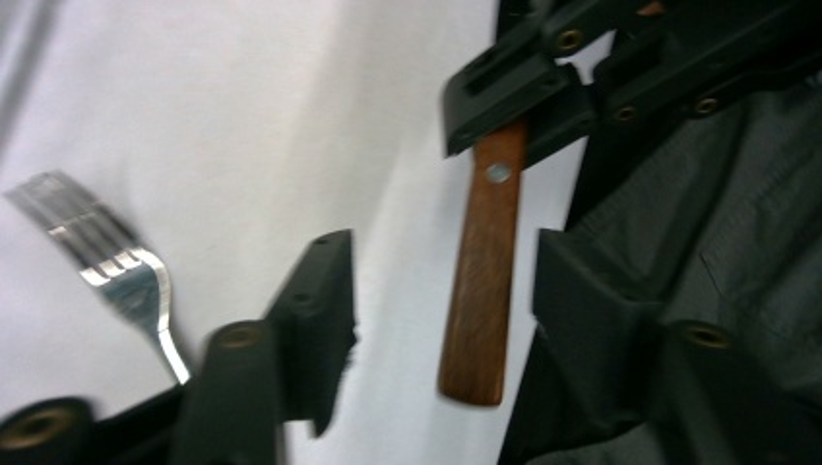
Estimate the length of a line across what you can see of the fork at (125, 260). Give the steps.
True span ≈ 2.4 cm
Edge pixels: (95, 288), (142, 245)
Span in the image = √((142 − 95)² + (288 − 245)²) = 64 px
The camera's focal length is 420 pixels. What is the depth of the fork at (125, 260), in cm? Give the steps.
Depth = focal length × true span ÷ span in the image = 420 × 2.4 ÷ 64 = 15.8 cm
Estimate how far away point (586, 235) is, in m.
0.26
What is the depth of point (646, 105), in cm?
12.3
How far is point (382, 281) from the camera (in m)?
0.18
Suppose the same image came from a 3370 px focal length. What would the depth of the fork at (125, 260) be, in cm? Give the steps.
Depth = focal length × true span ÷ span in the image = 3370 × 2.4 ÷ 64 = 126.4 cm
